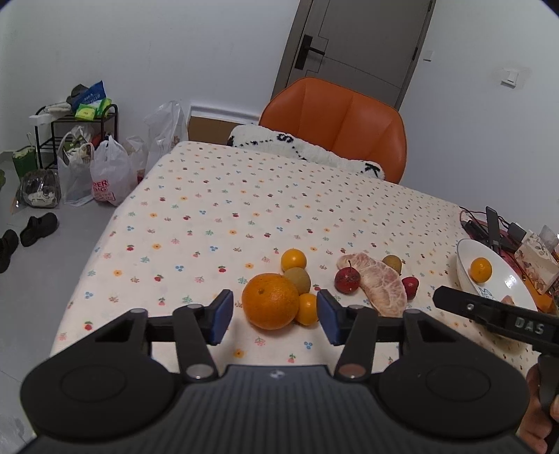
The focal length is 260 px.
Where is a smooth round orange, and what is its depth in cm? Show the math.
Pixel: (270, 297)
Opposite edges: (241, 301), (298, 301)
Apparent size = 298 − 241 = 57 px
Real size ≈ 4.0 cm
Distance = focal length × real size ÷ apparent size = 260 × 4.0 ÷ 57 = 18.2 cm
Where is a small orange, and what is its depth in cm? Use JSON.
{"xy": [480, 268], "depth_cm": 29.5}
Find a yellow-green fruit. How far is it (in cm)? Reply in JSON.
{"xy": [299, 275], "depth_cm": 21.5}
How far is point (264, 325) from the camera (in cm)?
17.3
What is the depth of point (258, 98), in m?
1.477
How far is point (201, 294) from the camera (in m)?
0.198
